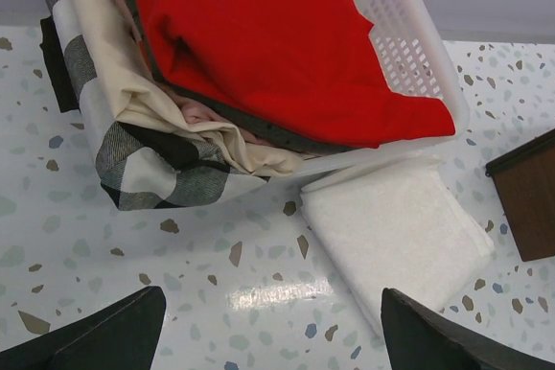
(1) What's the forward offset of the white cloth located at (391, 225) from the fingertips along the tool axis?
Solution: 19.7 cm
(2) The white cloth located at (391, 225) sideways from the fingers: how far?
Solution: 11.9 cm to the right
